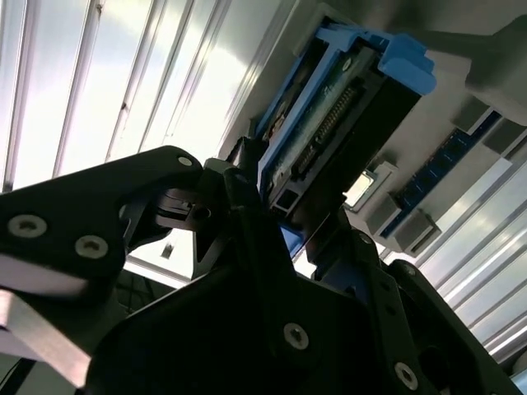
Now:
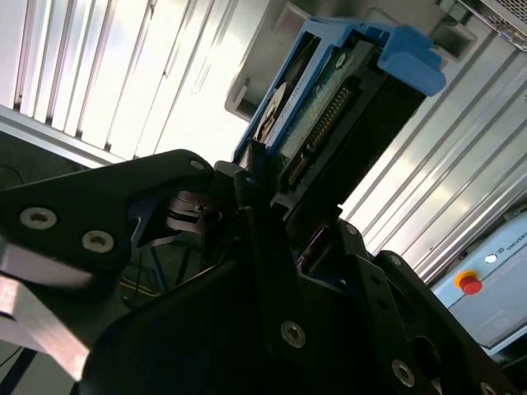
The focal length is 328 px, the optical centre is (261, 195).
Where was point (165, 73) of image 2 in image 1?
[125, 106]
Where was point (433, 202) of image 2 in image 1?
[505, 278]
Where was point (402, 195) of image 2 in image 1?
[462, 270]
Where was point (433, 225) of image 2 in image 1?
[501, 306]
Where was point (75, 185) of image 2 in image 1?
on the gripper
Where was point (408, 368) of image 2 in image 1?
on the gripper
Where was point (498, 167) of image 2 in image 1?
out of view
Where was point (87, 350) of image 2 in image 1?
on the gripper
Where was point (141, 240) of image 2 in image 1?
on the gripper
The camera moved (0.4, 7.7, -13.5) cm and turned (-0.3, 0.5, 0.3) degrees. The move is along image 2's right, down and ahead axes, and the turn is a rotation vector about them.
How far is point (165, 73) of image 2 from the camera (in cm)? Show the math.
Same point in image 1: (125, 106)
Lens distortion: small
Corrected for the turn = (125, 106) rotated by (0.3, -0.5, -0.3) degrees = (121, 105)
Disparity in x = 121 - 165 = -44 px
Pixels from centre = 121 - 261 = -140 px
Depth = (focal length · move right - pixels from centre · move ahead) / disparity = (328 · 0.4 - (-140) · (-13.5)) / (-44) = (131.2 - 1890) / (-44) = -1758.8 / (-44) = 40.0 cm
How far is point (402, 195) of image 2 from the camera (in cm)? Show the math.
Same point in image 1: (462, 270)
Lens distortion: small
Corrected for the turn = (462, 270) rotated by (0.3, -0.5, -0.3) degrees = (458, 267)
Disparity in y = 267 - 195 = 72 px
Pixels from centre = 267 - 195 = 72 px
Depth = (focal length · move down - pixels from centre · move ahead) / disparity = (328 · 7.7 - 72 · (-13.5)) / 72 = (2525.6 - (-972)) / 72 = 3497.6 / 72 = 48.6 cm
